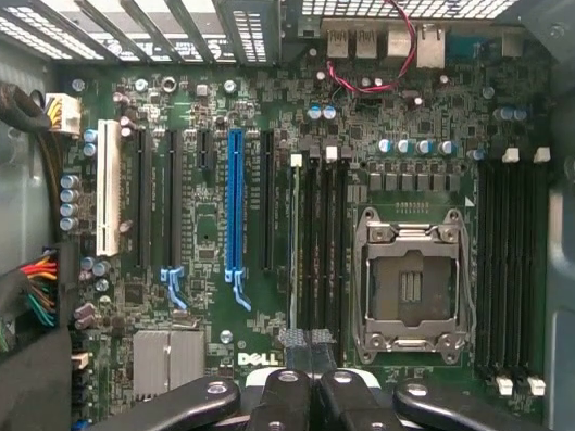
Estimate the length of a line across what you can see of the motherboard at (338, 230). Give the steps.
Physical size ≈ 31.1 cm
Opposite edges: (67, 232), (540, 229)
Size in the image = √((540 − 67)² + (232 − 229)²) = 473 px
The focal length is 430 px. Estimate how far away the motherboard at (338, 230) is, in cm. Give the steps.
Distance = focal length × physical size / size in the image = 430 × 31.1 / 473 = 28.3 cm
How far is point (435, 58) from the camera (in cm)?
25.2
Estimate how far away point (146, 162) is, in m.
0.273
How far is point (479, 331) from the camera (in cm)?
27.9
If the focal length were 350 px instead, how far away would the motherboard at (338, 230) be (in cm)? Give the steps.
Distance = focal length × physical size / size in the image = 350 × 31.1 / 473 = 23.0 cm
